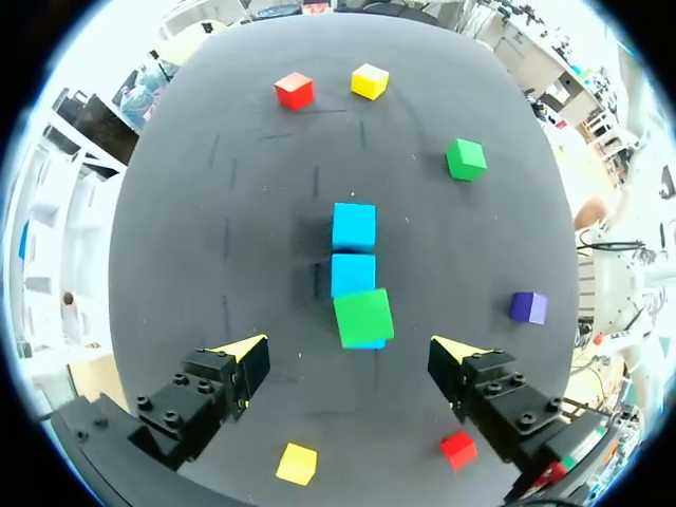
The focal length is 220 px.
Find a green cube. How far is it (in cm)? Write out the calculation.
Position in the image: (362, 312)
Edge pixels: (338, 323), (390, 313)
Size in pixels = sqrt((390 - 338)^2 + (323 - 313)^2) = 53 px
Actual size ≈ 3.0 cm
Distance from the camera = focal length * actual size / size in pixels = 220 * 3.0 / 53 = 12.5 cm
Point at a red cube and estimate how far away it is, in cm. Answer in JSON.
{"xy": [294, 89], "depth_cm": 17.3}
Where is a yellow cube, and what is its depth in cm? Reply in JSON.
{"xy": [370, 79], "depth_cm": 17.9}
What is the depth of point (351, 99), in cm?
20.8
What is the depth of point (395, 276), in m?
0.185
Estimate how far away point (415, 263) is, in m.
0.187
